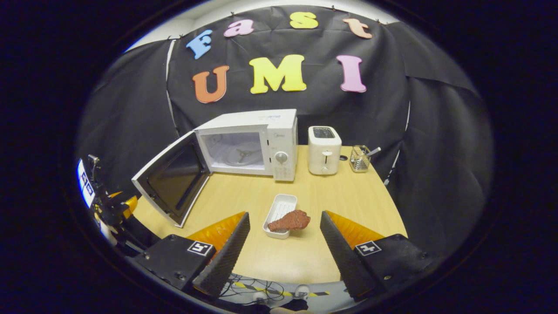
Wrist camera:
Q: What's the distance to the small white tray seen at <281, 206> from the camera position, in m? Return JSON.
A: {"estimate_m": 0.415}
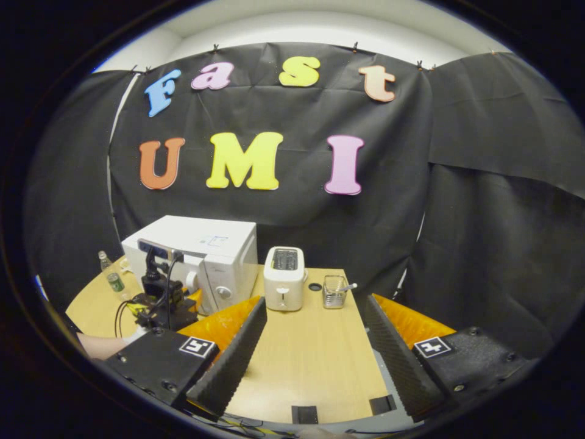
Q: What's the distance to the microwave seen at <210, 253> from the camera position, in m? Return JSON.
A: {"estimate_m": 0.473}
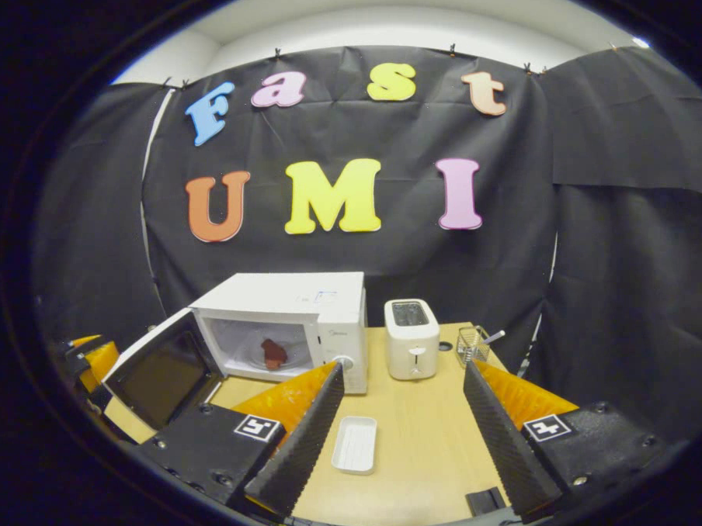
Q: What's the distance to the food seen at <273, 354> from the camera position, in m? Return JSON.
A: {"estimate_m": 0.605}
